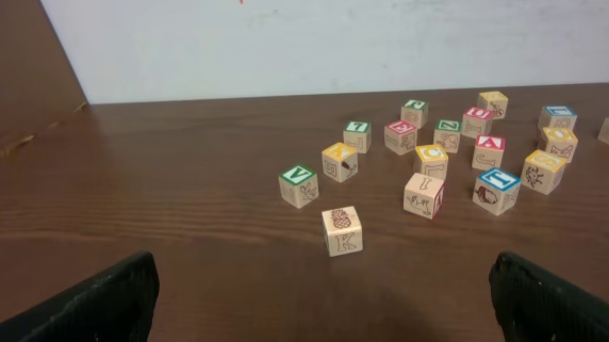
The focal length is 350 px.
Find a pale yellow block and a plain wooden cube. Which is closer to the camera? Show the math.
Pale yellow block: at (430, 164), depth ≈ 36.8 cm
Plain wooden cube: at (343, 231), depth ≈ 29.1 cm
Depths: 29.1 < 36.8
Closer: plain wooden cube
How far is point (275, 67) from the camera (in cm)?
60.9
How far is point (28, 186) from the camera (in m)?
0.446
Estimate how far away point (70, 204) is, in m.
0.406
